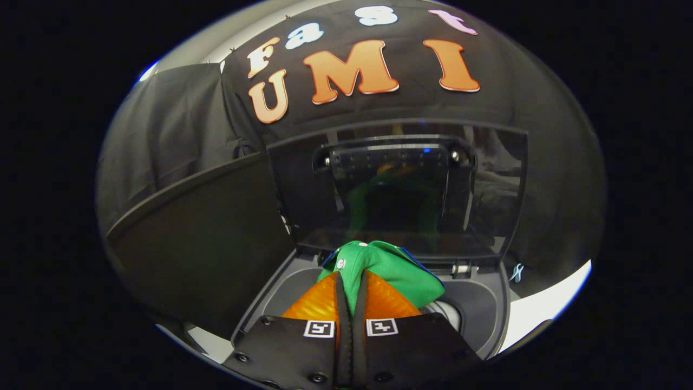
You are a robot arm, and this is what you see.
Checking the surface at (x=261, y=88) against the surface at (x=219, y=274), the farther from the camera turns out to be the surface at (x=261, y=88).
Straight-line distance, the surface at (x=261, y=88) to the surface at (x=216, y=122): 39.6 centimetres.
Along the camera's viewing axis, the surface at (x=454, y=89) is 44.2 centimetres out.
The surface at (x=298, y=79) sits 62.6 centimetres from the camera.
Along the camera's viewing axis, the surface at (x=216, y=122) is 75.6 centimetres out.
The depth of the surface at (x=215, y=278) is 18.7 centimetres.
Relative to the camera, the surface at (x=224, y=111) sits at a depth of 78.4 centimetres.
